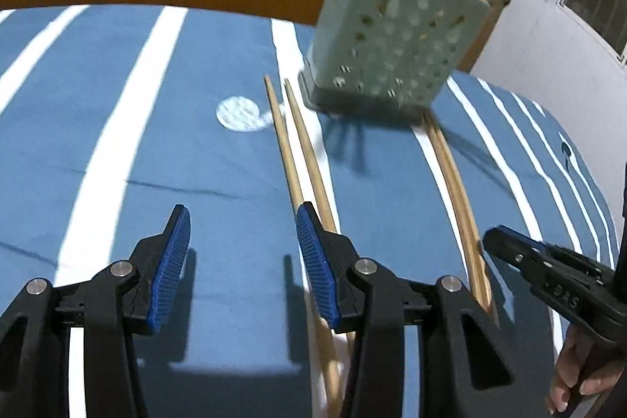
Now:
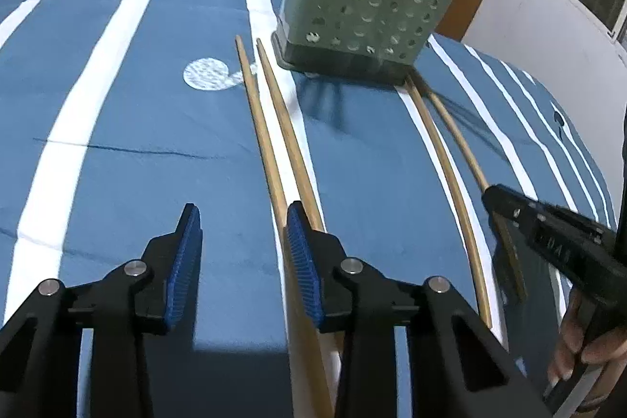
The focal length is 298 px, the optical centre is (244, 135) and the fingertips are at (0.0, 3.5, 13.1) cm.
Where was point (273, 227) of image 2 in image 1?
[300, 263]
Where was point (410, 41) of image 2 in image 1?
[428, 85]
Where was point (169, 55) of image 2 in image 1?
[201, 91]
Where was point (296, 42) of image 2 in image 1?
[323, 85]
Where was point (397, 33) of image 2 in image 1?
[417, 78]
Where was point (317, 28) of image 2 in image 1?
[343, 72]
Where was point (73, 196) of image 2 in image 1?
[114, 231]
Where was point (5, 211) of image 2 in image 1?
[44, 239]
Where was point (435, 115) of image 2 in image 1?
[448, 154]
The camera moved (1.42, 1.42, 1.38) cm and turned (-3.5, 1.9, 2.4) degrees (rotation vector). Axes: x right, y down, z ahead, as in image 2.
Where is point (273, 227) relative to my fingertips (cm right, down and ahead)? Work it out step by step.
In image 1: (300, 263)
Lens distortion: too large to triangulate
Depth by eye: about 14.3 cm
Right of the camera: about 1.5 cm
Down from the camera: about 4.6 cm
Offset = (right, down, depth) - fingertips = (1.5, 4.6, 14.3) - (0.0, 3.5, 13.1) = (1.5, 1.1, 1.2) cm
Between the fingers? maybe
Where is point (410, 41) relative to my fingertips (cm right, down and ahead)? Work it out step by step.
In image 1: (428, 85)
Lens distortion: too large to triangulate
Depth by eye: about 22.0 cm
Right of the camera: about 14.5 cm
Down from the camera: about -8.2 cm
Offset = (right, down, depth) - fingertips = (14.5, -8.2, 22.0) - (0.0, 3.5, 13.1) = (14.5, -11.7, 8.9) cm
Between the fingers? no
